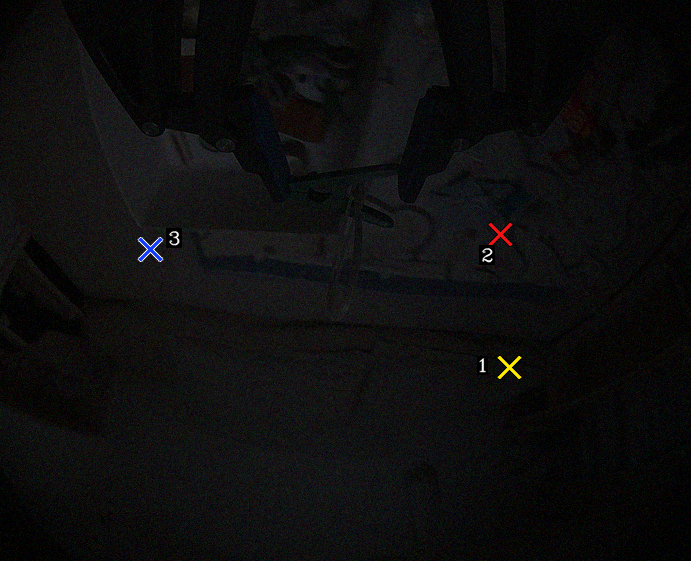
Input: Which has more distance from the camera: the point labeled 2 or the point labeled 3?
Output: The point labeled 3
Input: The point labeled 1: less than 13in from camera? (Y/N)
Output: N
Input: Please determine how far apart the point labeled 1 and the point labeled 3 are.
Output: Approx. 45.2in
